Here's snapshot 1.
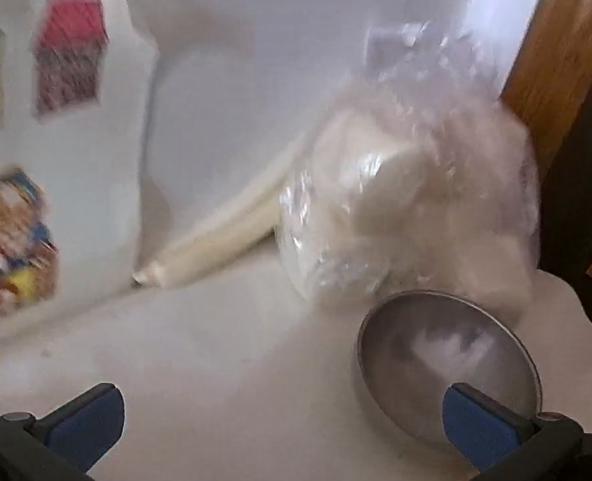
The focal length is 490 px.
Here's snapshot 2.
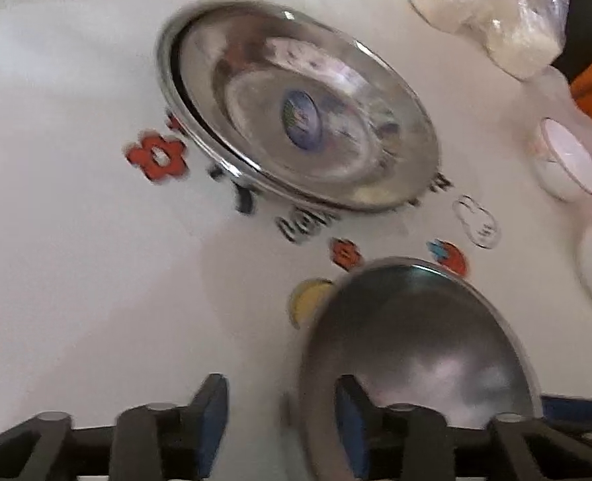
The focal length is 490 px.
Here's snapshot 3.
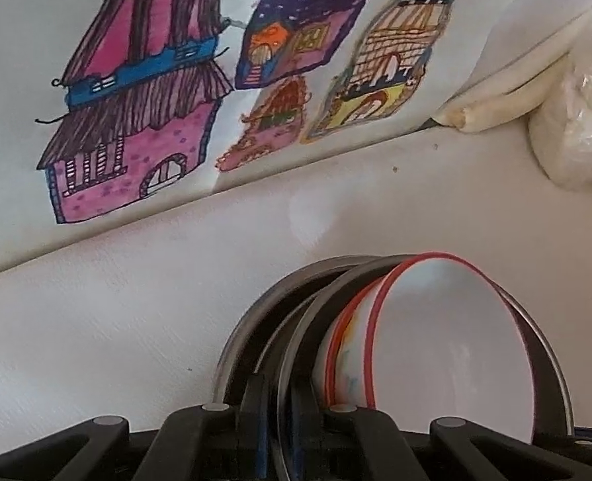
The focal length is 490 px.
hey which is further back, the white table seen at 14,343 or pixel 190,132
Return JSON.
{"result": "pixel 190,132"}
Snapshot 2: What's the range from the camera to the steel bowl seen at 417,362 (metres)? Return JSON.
{"result_m": 0.196}
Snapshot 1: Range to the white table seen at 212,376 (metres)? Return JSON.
{"result_m": 0.295}
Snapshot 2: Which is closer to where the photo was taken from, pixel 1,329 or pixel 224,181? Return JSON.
{"result": "pixel 1,329"}
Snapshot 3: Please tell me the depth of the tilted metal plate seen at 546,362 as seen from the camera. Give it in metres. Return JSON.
{"result_m": 0.181}
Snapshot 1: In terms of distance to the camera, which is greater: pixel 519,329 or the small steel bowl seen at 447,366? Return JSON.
{"result": "pixel 519,329"}
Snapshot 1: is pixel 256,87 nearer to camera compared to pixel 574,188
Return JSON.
{"result": true}
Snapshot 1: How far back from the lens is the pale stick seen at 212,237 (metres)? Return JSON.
{"result_m": 0.341}
